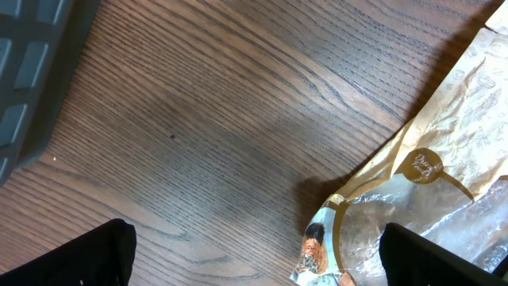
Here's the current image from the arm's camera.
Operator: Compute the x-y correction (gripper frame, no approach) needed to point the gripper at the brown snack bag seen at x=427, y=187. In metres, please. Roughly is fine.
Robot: right 0.11 m, then down 0.02 m
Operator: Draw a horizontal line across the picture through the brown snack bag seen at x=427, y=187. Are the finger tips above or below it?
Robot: below
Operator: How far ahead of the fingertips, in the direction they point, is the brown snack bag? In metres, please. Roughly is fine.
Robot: 0.06 m
